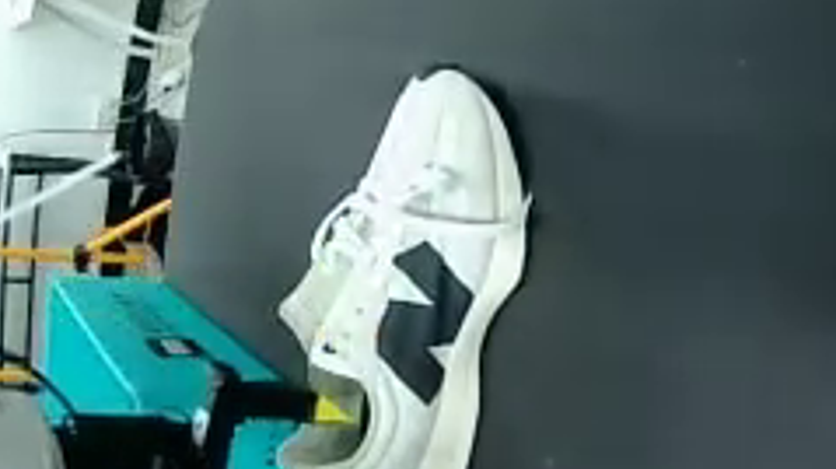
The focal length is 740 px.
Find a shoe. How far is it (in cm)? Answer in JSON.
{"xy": [418, 253], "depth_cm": 45.9}
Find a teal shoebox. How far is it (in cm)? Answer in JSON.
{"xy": [138, 348], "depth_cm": 69.5}
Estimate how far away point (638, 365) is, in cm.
39.1
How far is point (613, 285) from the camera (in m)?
0.408
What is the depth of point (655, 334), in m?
0.384
